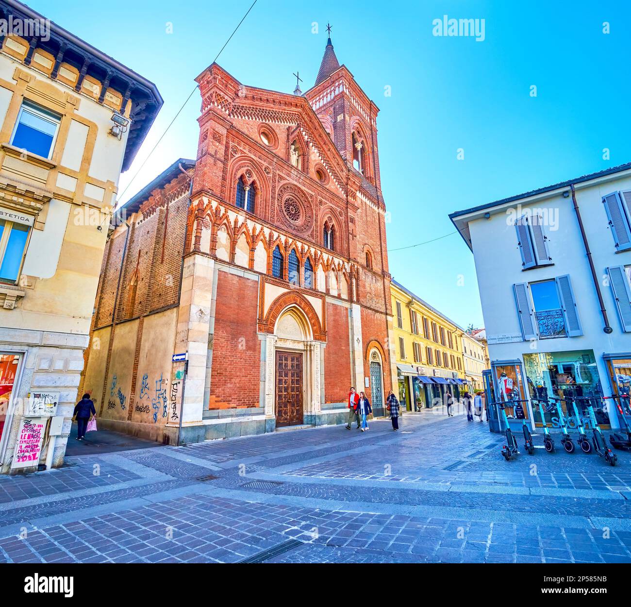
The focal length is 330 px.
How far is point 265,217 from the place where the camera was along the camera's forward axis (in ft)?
51.3

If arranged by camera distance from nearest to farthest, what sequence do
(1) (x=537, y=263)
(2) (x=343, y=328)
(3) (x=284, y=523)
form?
(3) (x=284, y=523) < (1) (x=537, y=263) < (2) (x=343, y=328)

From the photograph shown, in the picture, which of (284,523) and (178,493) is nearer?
(284,523)

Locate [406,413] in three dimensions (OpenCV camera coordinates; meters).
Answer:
(6.74, 8.15, 24.69)

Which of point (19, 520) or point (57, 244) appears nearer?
point (19, 520)

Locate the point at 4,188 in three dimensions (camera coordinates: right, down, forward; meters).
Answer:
(-7.10, -2.62, 7.57)

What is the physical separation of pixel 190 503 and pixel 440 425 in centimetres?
1316

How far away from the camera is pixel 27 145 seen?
8250mm

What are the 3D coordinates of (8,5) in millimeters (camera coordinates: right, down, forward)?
(-7326, -7128, 7926)

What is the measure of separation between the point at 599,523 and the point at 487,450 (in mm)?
5185

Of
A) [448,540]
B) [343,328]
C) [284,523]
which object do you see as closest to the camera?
[448,540]

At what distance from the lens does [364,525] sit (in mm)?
3869

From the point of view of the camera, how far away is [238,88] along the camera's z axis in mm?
15438

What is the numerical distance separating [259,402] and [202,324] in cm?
392

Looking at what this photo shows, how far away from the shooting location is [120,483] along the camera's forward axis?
20.2 ft

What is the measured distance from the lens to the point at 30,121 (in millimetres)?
8414

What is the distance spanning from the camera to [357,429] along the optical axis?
1440 cm

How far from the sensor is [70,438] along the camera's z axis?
11883 millimetres

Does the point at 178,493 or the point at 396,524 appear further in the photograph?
the point at 178,493

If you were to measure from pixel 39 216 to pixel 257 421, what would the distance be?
30.5 ft

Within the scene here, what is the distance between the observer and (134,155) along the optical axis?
11883 mm

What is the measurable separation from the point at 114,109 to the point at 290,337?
34.5 ft
